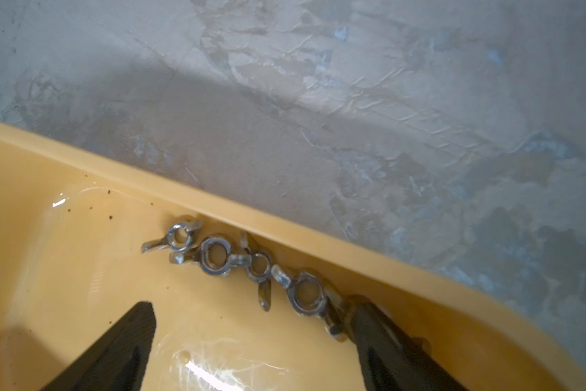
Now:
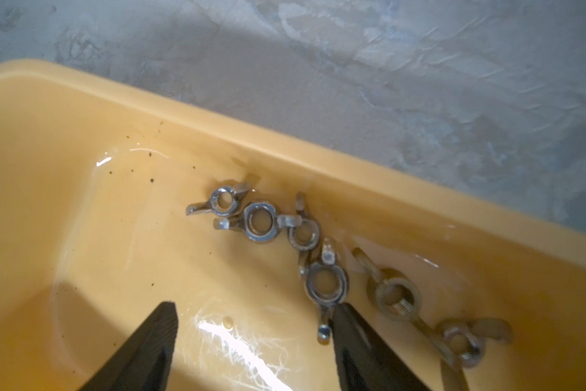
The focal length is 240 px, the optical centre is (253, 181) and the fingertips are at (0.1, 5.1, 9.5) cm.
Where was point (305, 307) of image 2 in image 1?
[259, 336]
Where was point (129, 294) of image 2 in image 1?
[86, 334]
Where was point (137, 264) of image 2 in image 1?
[95, 302]
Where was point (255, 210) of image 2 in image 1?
[211, 244]
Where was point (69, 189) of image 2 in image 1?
[23, 231]
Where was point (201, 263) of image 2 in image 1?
[159, 299]
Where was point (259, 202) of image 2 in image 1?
[215, 237]
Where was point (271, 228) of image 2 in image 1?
[226, 262]
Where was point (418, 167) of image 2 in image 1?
[353, 200]
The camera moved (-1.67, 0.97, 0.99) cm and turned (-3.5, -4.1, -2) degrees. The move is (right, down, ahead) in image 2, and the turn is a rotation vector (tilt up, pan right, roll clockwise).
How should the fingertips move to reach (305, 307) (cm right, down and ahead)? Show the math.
In image 1: (259, 336)
Lens distortion: small
Corrected for the turn = (259, 336) rotated by (3.5, 4.1, 2) degrees = (271, 317)
Shift in x = 271 - 305 = -34 px
Pixels from centre = 271 - 253 = 18 px
Depth = (focal length × move right - pixels from centre × move ahead) / shift = (240 × (-1.67) - 18 × 0.99) / (-34) = (-400.8 - 17.82) / (-34) = -418.62 / (-34) = 12.3 cm
Right of the camera ≈ 2.7 cm
Down from the camera ≈ 6.0 cm
Offset = (right, down, depth) - fingertips = (2.7, 6.0, 12.3) - (0.1, 5.1, 9.5) = (2.6, 0.9, 2.8) cm
Between the fingers? no
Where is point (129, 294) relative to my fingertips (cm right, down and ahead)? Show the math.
In image 1: (86, 334)
Lens distortion: small
Corrected for the turn = (86, 334) rotated by (3.5, 4.1, 2) degrees = (111, 303)
Shift in x = 111 - 129 = -18 px
Pixels from centre = 111 - 253 = -142 px
Depth = (focal length × move right - pixels from centre × move ahead) / shift = (240 × (-1.67) - (-142) × 0.99) / (-18) = (-400.8 - (-140.58)) / (-18) = -260.22 / (-18) = 14.5 cm
Right of the camera ≈ -7.6 cm
Down from the camera ≈ 6.3 cm
Offset = (right, down, depth) - fingertips = (-7.6, 6.3, 14.5) - (0.1, 5.1, 9.5) = (-7.7, 1.2, 5.0) cm
Between the fingers? no
